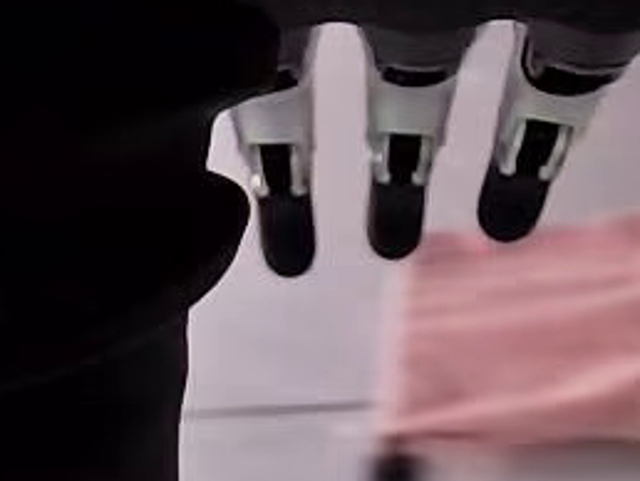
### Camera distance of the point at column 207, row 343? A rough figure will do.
about 90 cm

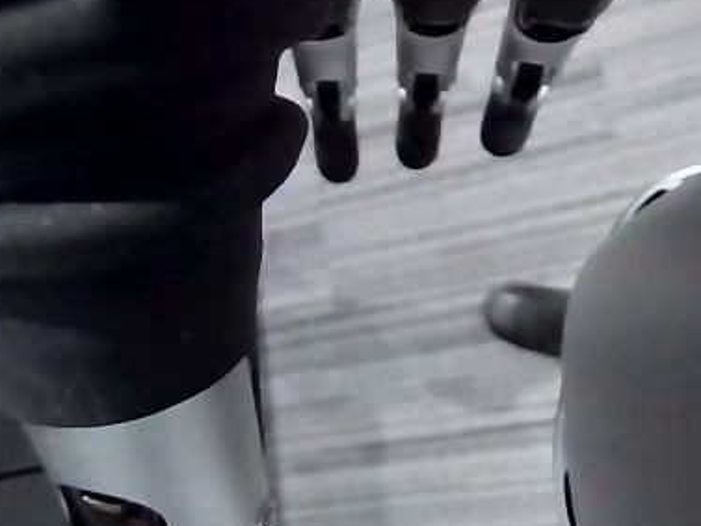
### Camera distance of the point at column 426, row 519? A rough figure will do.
about 60 cm

